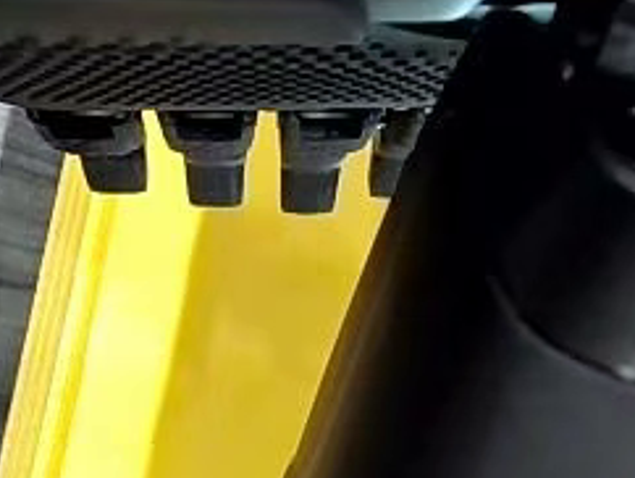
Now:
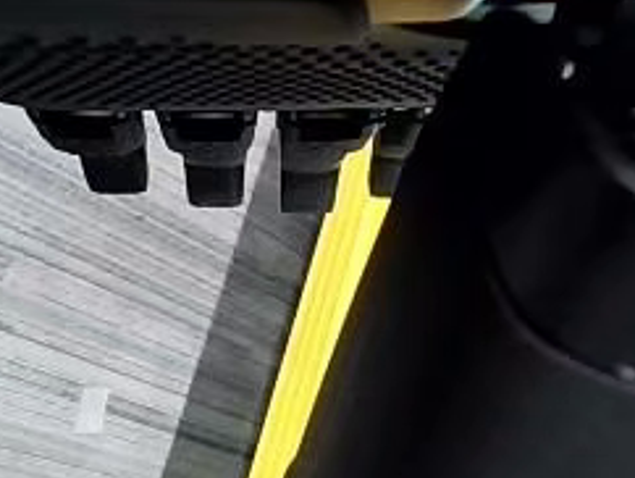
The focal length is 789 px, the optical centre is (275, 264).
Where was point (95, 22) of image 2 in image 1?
on the gripper
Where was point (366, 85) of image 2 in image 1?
on the gripper
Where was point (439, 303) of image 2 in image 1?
on the gripper
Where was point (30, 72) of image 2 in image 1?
on the gripper
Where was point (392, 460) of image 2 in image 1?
on the gripper
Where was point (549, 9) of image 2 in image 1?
on the gripper
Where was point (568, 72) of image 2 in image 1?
on the gripper
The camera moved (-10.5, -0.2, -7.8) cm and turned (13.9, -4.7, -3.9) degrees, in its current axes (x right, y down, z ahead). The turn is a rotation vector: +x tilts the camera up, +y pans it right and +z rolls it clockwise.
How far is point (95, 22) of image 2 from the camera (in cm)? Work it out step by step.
Same point in image 1: it moves with the camera, so can't triangulate
Depth by eye ~ 6.6 cm
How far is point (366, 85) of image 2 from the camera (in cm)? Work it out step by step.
Same point in image 1: it moves with the camera, so can't triangulate
Depth by eye ~ 9.7 cm
